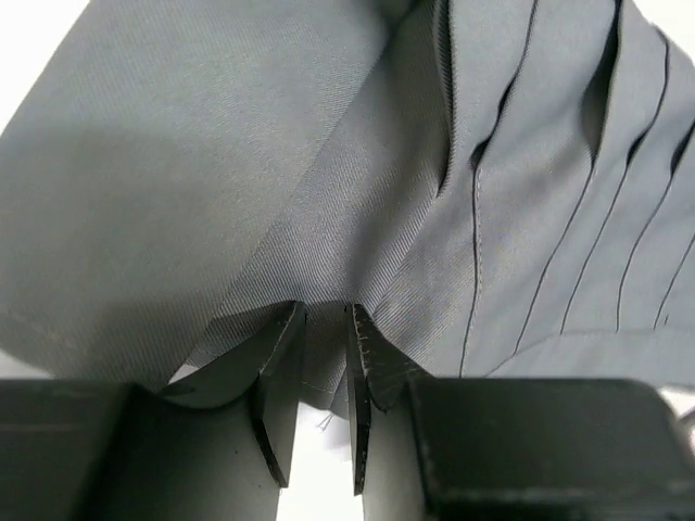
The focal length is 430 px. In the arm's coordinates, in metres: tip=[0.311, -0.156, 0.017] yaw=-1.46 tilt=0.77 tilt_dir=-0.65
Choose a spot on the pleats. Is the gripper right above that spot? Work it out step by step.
Pleats: pixel (521, 195)
Going straight down, the gripper lands at: (323, 312)
Gap right in the picture ≈ 0.092 m
Gap up in the picture ≈ 0.032 m
Picture right, in the arm's axes = (cos(yaw), sin(yaw)) = (cos(-1.46), sin(-1.46)) = (0.111, -0.994)
Picture up, in the arm's axes = (-sin(yaw), cos(yaw)) = (0.994, 0.111)
Move = gap right × picture right + gap up × picture up = 0.092 × (0.111, -0.994) + 0.032 × (0.994, 0.111) = (0.042, -0.088) m
Target = tip + move = (0.311, -0.156) + (0.042, -0.088) = (0.353, -0.244) m
Length of the move = √(0.042² + (-0.088)²) = 0.098 m
Lined up (within 0.02 m)? 0.098 ≥ 0.02, so no
